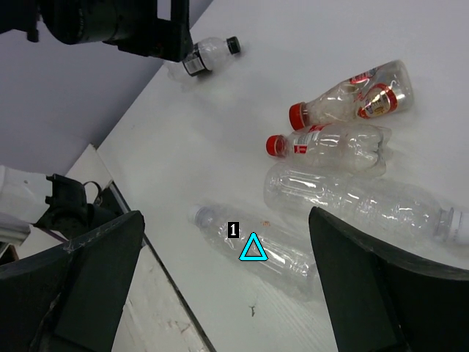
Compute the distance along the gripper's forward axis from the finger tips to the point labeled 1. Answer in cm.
7.7 centimeters.
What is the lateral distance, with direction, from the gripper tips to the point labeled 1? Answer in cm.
Right: 2.6 centimeters.
